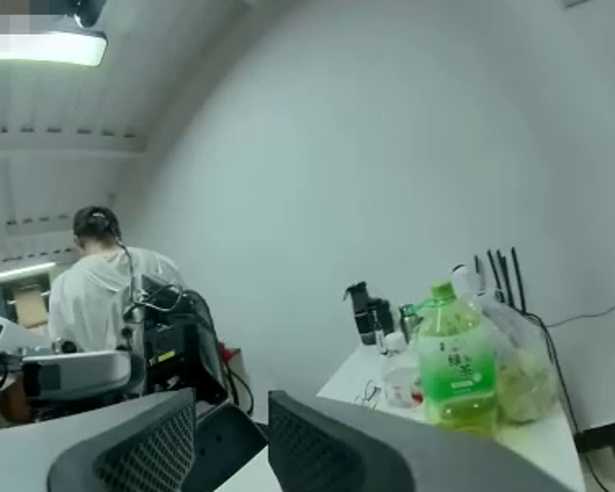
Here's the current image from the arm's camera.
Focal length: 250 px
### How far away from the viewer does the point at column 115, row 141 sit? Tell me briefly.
Somewhere near 1.73 metres.

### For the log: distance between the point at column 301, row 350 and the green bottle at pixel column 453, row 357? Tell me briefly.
It's about 1.14 metres.

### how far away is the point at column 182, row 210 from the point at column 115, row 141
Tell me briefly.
1.05 metres or so.

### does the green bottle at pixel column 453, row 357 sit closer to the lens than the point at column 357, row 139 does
yes

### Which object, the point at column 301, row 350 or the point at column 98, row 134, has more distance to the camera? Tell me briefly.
The point at column 98, row 134 is farther.

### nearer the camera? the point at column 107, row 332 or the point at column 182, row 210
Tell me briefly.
That's the point at column 107, row 332.

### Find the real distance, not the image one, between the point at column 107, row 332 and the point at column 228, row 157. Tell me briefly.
roughly 1.25 metres

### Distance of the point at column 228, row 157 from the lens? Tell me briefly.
It's 1.43 metres away.

